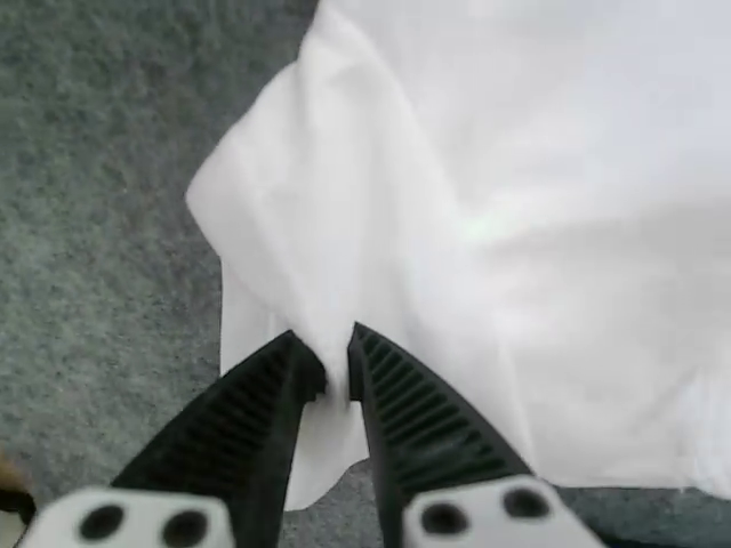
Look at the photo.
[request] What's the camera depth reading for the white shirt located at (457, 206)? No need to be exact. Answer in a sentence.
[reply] The image puts the white shirt located at (457, 206) at a depth of 0.13 metres.
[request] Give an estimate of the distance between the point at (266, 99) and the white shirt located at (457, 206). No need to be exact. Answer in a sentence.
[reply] A string stretched from the point at (266, 99) to the white shirt located at (457, 206) would measure 0.05 metres.
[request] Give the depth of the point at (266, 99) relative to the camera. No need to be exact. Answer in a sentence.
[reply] From the viewpoint of this photo, the point at (266, 99) is 0.12 metres away.
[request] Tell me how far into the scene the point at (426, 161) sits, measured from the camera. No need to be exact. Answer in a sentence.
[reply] From the viewpoint of this photo, the point at (426, 161) is 0.13 metres away.
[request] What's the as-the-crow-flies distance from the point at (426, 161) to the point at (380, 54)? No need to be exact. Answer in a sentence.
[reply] distance from the point at (426, 161) to the point at (380, 54) is roughly 0.03 metres
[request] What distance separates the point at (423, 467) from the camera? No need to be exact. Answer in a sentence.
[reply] The point at (423, 467) appears at a camera distance of 0.09 metres.
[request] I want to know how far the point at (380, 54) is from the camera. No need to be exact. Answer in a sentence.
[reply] The point at (380, 54) lies at roughly 0.12 metres from the camera.
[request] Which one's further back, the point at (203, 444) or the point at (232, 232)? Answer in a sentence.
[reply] Given the point at (203, 444) and the point at (232, 232), the farther one from the lens is the point at (232, 232).
